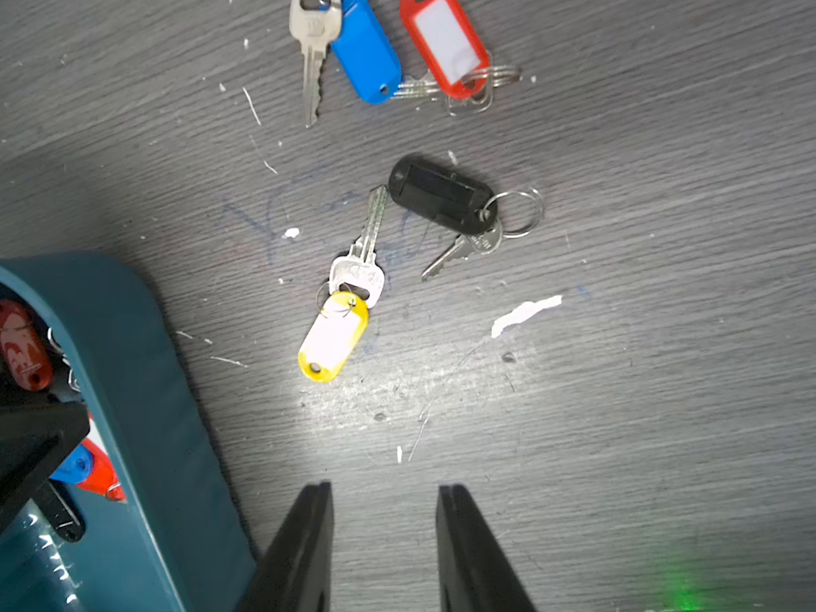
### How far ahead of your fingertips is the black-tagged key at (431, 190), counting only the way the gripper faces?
0.120 metres more.

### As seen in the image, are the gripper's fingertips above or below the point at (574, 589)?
In the image, the gripper's fingertips are above the point at (574, 589).

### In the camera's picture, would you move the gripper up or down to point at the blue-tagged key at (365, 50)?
Up, in the camera frame.

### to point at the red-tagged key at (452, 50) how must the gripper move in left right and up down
Move the gripper 0.021 metres right and 0.076 metres up.

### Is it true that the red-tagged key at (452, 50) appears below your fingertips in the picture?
No.

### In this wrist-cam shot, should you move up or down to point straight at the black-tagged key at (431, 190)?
Should be up.

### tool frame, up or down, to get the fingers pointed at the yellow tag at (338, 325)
In the gripper's frame, the vertical direction toward the yellow tag at (338, 325) is down.

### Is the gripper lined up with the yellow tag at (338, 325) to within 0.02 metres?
No

